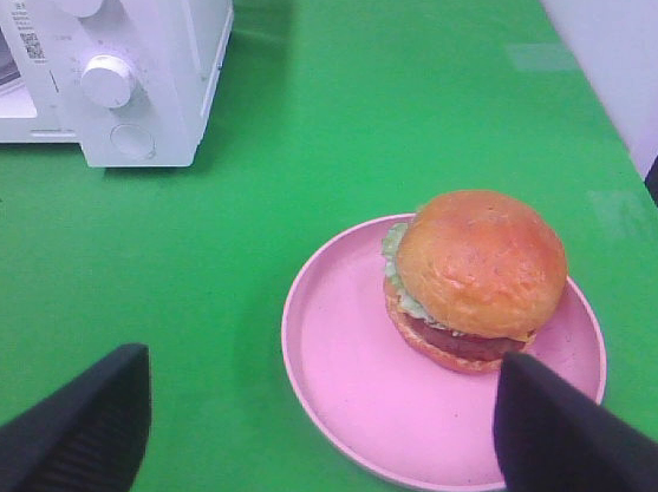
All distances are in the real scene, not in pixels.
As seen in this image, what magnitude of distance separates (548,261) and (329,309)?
158 millimetres

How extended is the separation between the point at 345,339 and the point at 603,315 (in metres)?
0.187

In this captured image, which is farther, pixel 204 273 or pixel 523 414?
pixel 204 273

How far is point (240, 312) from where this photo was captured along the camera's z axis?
0.433 meters

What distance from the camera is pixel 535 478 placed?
10.5cm

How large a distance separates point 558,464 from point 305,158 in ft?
1.534

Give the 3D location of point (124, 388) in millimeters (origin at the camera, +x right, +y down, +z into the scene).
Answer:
(-35, 24, 102)

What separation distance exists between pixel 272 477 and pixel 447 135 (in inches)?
14.03

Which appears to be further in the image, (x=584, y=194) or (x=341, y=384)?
(x=584, y=194)

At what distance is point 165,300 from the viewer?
44.1 centimetres

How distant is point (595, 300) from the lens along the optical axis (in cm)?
43.9

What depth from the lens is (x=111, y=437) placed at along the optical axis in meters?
0.098

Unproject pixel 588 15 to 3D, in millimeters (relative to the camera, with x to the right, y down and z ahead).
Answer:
(282, -250, 643)

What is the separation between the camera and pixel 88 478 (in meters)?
0.090

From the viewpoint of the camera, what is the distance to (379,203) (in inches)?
19.97

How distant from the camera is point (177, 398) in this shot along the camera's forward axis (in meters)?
0.389

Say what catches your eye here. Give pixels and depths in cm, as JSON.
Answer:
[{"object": "pink plate", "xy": [340, 365], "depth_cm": 39.8}, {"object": "burger", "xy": [476, 275], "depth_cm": 33.2}]
